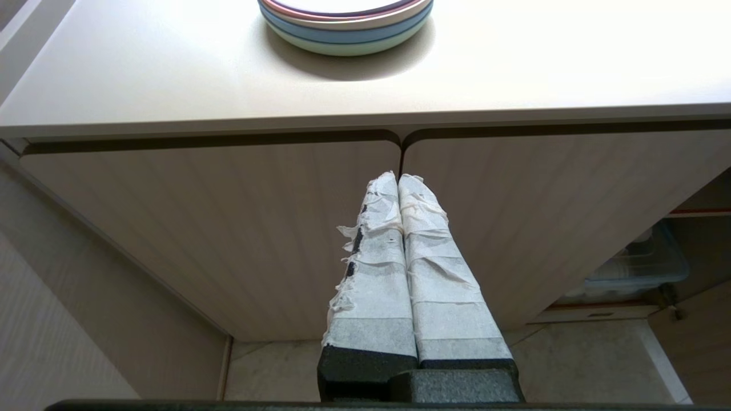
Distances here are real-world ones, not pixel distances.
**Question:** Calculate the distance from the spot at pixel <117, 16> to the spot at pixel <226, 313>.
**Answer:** Approximately 62.7 cm.

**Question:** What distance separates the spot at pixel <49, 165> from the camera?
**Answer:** Around 39.5 cm.

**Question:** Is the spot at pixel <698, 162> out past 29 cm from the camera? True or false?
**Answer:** True

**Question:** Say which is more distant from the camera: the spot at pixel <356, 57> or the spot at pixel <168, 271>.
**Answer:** The spot at pixel <168, 271>, it's more distant.

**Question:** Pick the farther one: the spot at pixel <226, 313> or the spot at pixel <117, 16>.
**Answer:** Farther: the spot at pixel <226, 313>

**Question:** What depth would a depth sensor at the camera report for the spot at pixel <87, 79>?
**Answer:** The camera is 38.0 cm from the spot at pixel <87, 79>.

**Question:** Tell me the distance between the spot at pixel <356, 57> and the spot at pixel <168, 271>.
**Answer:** About 49.3 cm.

